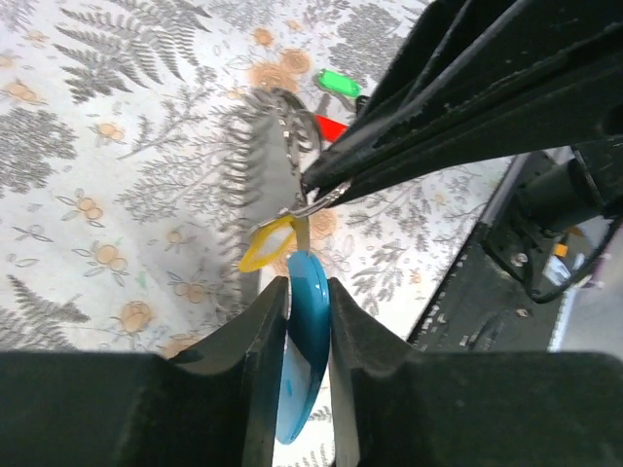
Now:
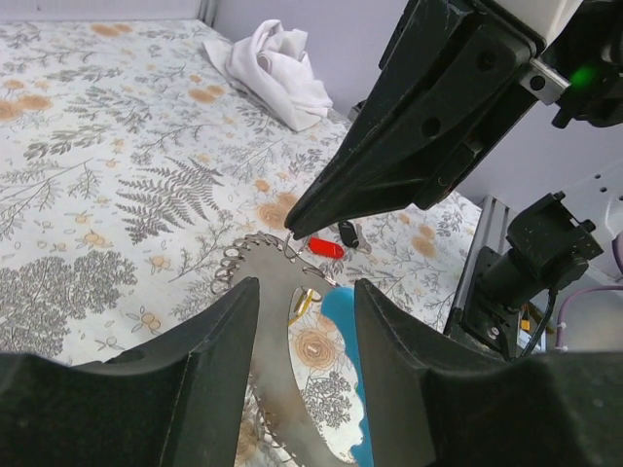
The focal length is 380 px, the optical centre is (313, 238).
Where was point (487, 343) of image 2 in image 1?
[508, 270]
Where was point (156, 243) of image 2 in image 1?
[106, 105]
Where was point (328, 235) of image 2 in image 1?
[340, 114]
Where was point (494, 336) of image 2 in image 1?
[520, 263]
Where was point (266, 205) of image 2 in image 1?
[264, 65]
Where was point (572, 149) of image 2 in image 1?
out of view
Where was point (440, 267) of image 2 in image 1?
[475, 169]
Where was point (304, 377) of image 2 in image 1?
hidden
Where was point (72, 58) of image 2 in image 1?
out of view
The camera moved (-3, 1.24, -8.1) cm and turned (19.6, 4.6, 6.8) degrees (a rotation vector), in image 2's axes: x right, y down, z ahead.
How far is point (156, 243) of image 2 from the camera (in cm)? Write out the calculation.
In image 1: (106, 105)
Lens distortion: small
Without the rotation = (106, 105) rotated by (-19.6, -4.6, -6.8) degrees = (69, 264)
Shift in x = 69 - 156 = -87 px
Pixels from centre = 69 - 313 = -244 px
Depth = (focal length × move right - pixels from centre × move ahead) / shift = (380 × (-3) - (-244) × (-8.1)) / (-87) = (-1140 - 1976.4) / (-87) = -3116.4 / (-87) = 35.8 cm
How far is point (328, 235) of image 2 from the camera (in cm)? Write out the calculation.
In image 1: (340, 114)
Lens distortion: small
Without the rotation = (340, 114) rotated by (-19.6, -4.6, -6.8) degrees = (302, 248)
Shift in x = 302 - 328 = -26 px
Pixels from centre = 302 - 313 = -11 px
Depth = (focal length × move right - pixels from centre × move ahead) / shift = (380 × (-3) - (-11) × (-8.1)) / (-26) = (-1140 - 89.1) / (-26) = -1229.1 / (-26) = 47.3 cm
